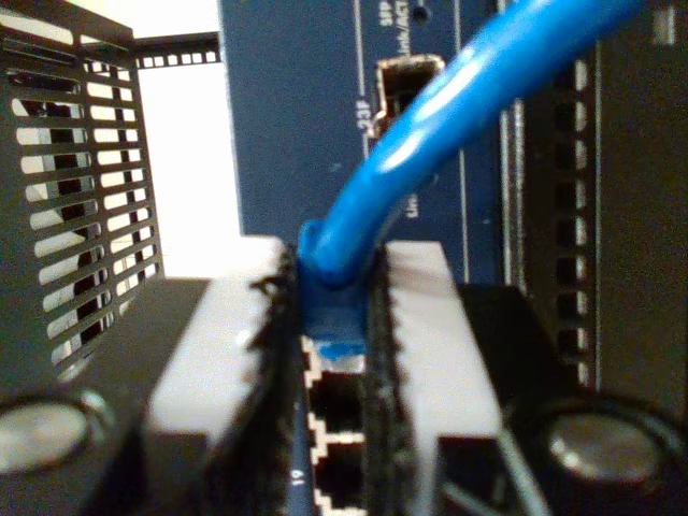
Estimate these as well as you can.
Operator: Please compare the blue panel at (289, 117) and the spot at pixel (116, 76) and say which is nearer to the camera.
Robot: The blue panel at (289, 117).
Operator: Camera-to-spot at pixel (268, 108) range (mm)?
Robot: 105 millimeters.
Operator: Tell me the distance between the spot at pixel (646, 257) and the spot at pixel (68, 81). (in mm)
Robot: 366 millimeters.
Operator: How far is the spot at pixel (116, 76) away from the blue panel at (289, 117) (mm)?
Robot: 402 millimeters.
Operator: which is nearer, the spot at pixel (557, 231) or the spot at pixel (49, 99)
Robot: The spot at pixel (557, 231).
Operator: Let me know the depth of the spot at pixel (646, 257). (in mm)
Robot: 98 millimeters.
Operator: What depth would a depth sensor at the camera report for the spot at pixel (51, 344) (mm)?
Robot: 337 millimeters.
Operator: What is the direct line distance between the spot at pixel (51, 344) and the spot at pixel (268, 108) (mm)?
Robot: 280 millimeters.
